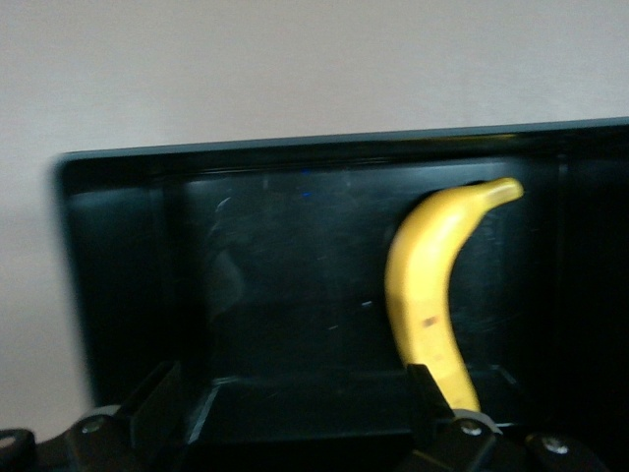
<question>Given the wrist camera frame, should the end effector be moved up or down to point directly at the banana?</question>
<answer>Up</answer>
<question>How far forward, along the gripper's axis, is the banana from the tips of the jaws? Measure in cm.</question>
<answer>9.0cm</answer>
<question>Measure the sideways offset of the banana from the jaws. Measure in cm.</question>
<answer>8.6cm right</answer>
